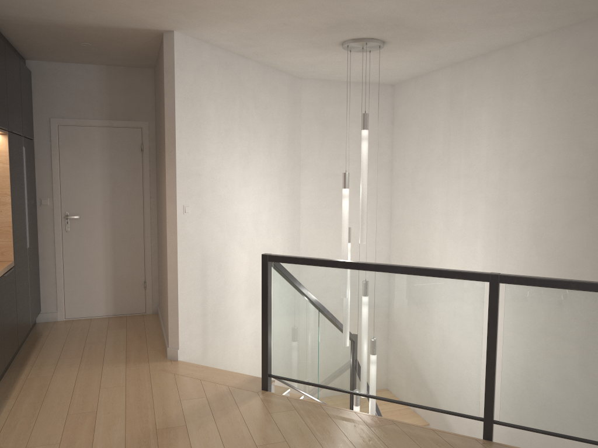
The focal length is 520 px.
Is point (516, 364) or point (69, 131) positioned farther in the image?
point (69, 131)

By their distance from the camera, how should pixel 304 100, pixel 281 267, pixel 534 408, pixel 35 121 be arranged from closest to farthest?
pixel 534 408
pixel 281 267
pixel 35 121
pixel 304 100

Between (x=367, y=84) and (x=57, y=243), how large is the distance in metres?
4.00

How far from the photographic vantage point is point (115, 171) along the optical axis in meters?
5.56

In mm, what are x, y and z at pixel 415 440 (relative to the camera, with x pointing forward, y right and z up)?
(3067, 690, -1285)

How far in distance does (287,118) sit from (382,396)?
3.47 m

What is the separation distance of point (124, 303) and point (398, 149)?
12.2 feet

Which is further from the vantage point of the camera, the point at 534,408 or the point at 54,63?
the point at 54,63

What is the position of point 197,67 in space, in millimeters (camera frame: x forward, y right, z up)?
(4393, -859, 1325)

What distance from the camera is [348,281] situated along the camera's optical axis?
3.42 meters

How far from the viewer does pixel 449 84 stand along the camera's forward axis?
537cm

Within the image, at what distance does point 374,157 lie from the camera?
650 cm

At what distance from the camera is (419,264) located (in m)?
6.02

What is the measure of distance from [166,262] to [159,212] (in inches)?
39.8

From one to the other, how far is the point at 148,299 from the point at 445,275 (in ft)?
12.3

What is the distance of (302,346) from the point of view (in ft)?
11.9

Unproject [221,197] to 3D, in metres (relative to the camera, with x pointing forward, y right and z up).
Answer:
(4.79, -0.72, 0.25)

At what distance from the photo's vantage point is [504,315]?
3.00 metres

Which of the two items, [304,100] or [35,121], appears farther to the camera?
[304,100]

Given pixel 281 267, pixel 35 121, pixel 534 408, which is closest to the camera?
pixel 534 408

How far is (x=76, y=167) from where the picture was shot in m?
5.44

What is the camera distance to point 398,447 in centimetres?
299

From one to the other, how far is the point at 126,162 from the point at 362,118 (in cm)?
270
